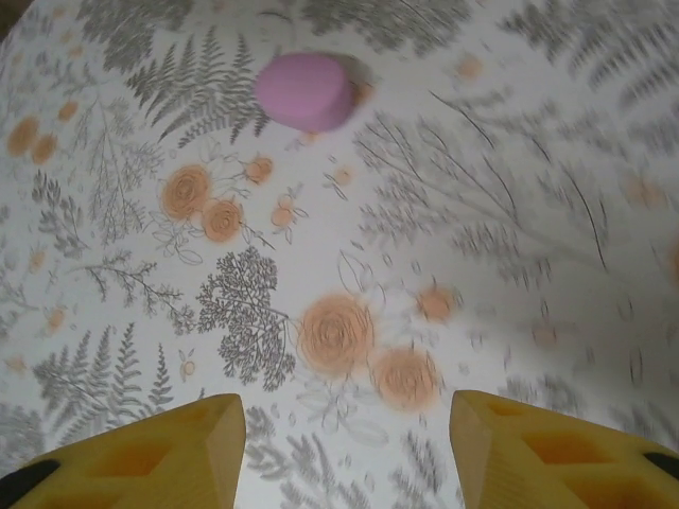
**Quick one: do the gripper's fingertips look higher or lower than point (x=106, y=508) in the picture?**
In the picture, the gripper's fingertips appear higher than point (x=106, y=508).

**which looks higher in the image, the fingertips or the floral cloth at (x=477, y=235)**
In the image, the floral cloth at (x=477, y=235) appears higher than the fingertips.

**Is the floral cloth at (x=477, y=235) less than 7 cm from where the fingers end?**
no

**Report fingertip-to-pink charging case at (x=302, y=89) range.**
19.3 cm in a straight line.

